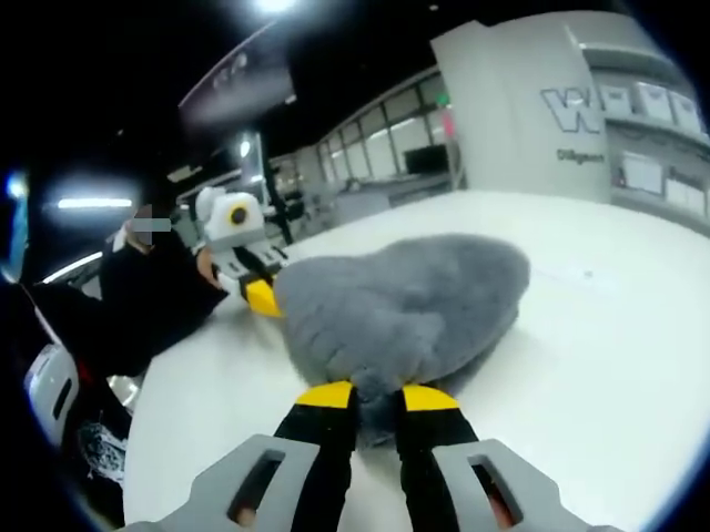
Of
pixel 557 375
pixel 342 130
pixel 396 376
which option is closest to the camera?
pixel 396 376

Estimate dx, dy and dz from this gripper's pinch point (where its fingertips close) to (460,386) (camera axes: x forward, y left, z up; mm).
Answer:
(23, -56, -25)

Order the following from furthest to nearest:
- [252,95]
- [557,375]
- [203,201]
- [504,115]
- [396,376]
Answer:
[504,115]
[252,95]
[203,201]
[557,375]
[396,376]

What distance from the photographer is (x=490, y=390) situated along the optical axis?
5.44 inches

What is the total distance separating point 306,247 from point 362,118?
4808 millimetres

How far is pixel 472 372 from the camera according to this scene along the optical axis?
15.9 cm

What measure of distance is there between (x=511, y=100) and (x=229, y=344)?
2.761 metres

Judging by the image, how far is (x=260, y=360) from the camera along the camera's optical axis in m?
0.228

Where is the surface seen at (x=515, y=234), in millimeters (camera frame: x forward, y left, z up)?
(386, -281, 81)

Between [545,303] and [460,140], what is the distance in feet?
8.790

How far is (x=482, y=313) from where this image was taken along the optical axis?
5.21 inches

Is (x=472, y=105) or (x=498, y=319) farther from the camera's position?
(x=472, y=105)

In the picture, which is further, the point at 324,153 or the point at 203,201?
the point at 324,153

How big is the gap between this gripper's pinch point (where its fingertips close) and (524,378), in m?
0.106

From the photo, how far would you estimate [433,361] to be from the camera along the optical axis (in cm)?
10.6

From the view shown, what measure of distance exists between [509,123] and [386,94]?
2.711m

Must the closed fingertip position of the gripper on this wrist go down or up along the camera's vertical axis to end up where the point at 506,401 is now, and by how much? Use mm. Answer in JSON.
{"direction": "down", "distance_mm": 30}

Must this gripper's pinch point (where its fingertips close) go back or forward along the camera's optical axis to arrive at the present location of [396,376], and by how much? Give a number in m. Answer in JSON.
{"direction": "back", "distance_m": 0.027}

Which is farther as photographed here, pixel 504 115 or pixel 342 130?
pixel 342 130

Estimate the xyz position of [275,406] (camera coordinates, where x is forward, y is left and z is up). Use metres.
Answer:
(0.167, 0.079, -0.110)

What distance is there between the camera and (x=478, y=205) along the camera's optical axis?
66.4 centimetres

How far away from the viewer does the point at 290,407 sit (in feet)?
0.540

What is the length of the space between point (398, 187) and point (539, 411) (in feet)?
7.491

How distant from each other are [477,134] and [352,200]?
1599mm

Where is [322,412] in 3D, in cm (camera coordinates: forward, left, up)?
(7.4, 1.7, -5.0)

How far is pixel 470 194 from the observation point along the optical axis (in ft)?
2.875

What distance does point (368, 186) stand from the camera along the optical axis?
95.61 inches
